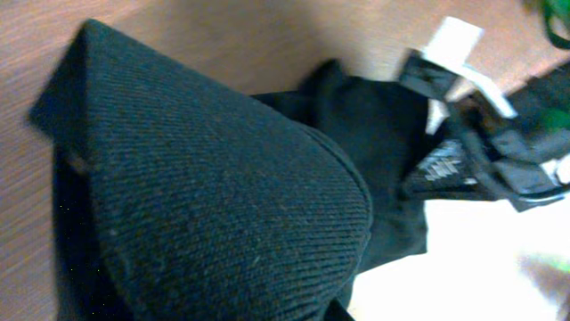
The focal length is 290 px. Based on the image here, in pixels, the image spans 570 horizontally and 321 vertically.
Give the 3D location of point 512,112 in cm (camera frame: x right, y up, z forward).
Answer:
(15.0, 3.2, 19.0)

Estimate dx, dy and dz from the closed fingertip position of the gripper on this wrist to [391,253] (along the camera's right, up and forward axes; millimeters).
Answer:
(101, -54, 178)

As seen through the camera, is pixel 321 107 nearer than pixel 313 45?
Yes

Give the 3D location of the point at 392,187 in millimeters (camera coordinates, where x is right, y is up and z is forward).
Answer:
(96, -24, 259)

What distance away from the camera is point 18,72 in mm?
187

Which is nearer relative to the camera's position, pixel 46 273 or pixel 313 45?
pixel 46 273

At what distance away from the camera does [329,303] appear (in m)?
0.06

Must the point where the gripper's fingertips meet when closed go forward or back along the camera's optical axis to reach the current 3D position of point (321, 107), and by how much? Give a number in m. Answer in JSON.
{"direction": "forward", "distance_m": 0.144}

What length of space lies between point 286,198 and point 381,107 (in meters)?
0.21

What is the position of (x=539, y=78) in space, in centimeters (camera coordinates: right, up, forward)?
(16.9, 5.5, 19.1)

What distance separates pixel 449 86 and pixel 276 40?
0.14 metres

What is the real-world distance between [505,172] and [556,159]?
1.08 inches

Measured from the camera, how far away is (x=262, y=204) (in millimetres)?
65

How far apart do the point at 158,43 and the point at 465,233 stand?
36.0 centimetres

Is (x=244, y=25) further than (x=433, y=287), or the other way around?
(x=433, y=287)

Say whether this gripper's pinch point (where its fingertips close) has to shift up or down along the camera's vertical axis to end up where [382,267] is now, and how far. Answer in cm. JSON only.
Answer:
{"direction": "down", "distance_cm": 7.1}

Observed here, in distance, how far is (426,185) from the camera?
0.815 ft

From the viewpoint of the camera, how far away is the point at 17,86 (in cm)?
18.7

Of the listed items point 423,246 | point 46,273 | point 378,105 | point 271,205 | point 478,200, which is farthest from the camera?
point 423,246

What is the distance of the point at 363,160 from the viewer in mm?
246

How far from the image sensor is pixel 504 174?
0.19 meters

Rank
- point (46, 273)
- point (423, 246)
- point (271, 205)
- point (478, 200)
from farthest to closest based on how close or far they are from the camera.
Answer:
point (423, 246) > point (478, 200) > point (46, 273) > point (271, 205)

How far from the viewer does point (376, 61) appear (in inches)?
11.18

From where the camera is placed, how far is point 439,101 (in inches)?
8.33

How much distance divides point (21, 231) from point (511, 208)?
480 mm

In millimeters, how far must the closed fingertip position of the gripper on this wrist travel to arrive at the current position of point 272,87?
180
